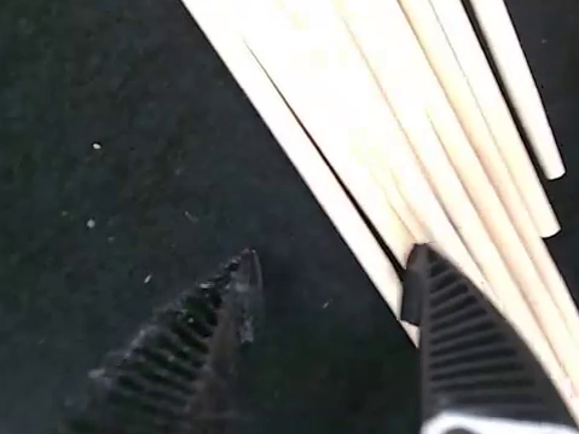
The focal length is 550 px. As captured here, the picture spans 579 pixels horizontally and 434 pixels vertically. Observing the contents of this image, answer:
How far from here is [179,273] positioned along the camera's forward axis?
0.405 ft

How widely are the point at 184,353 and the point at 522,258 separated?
8.9 cm

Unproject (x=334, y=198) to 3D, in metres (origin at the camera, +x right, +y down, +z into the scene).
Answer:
(0.010, -0.004, 0.126)

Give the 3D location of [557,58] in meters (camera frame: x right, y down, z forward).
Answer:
(0.064, -0.038, 0.130)

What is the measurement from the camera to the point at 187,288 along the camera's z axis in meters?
0.124

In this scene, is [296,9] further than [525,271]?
No

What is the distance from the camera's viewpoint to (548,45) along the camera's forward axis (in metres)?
0.128

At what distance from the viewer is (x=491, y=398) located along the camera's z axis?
85 mm

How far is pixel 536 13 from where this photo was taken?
126 millimetres

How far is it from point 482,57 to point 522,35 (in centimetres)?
1.2

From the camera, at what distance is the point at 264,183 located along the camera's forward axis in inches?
4.81

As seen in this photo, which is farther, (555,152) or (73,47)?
(555,152)

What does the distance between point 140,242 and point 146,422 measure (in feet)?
0.146

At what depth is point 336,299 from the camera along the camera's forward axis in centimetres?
13.2

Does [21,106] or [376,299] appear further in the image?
[376,299]

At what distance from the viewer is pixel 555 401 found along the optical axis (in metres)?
0.083

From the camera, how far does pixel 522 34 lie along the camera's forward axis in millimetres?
126

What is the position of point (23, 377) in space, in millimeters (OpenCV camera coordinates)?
(-57, 35, 122)

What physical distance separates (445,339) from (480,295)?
0.015 meters

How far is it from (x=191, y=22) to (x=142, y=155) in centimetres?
2.9
